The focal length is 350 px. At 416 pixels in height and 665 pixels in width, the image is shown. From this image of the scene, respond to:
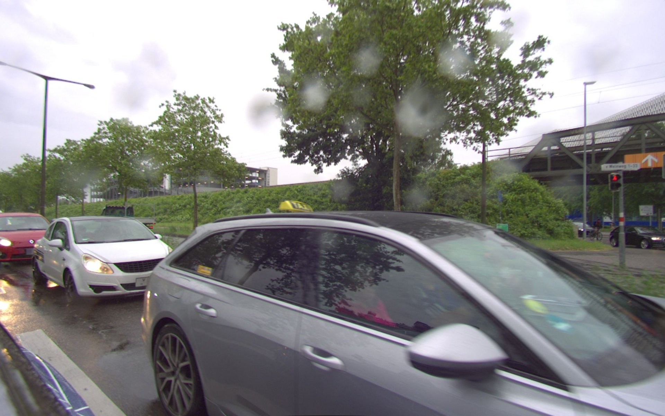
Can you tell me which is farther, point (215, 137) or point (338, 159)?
point (215, 137)

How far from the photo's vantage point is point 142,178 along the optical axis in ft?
111

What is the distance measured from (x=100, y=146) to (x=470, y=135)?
34.8m

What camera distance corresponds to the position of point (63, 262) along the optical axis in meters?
5.73

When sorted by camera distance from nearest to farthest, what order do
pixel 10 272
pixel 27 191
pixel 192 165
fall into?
1. pixel 10 272
2. pixel 192 165
3. pixel 27 191

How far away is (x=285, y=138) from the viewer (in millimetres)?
29986

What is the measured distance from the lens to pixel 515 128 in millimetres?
15846

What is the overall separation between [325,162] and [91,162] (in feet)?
87.4

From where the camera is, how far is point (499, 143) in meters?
14.4

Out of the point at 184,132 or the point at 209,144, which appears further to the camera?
the point at 209,144

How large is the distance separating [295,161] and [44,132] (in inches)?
670

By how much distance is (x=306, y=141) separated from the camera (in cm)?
2566

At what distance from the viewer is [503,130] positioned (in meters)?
15.1

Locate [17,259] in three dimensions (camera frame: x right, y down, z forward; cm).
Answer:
(-863, 143, 963)

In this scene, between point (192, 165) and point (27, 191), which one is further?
point (27, 191)

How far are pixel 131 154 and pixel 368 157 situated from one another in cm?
2641

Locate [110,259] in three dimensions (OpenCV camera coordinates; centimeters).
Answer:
(-345, 81, 549)

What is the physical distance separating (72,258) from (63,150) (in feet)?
166

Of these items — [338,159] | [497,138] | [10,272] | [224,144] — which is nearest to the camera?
[10,272]

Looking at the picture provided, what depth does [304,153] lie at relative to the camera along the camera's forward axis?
28674mm

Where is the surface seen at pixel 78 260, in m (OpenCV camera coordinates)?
(-3.96, 0.82, 5.50)

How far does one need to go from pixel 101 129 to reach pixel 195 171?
60.2ft

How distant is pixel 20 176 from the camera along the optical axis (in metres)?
63.6
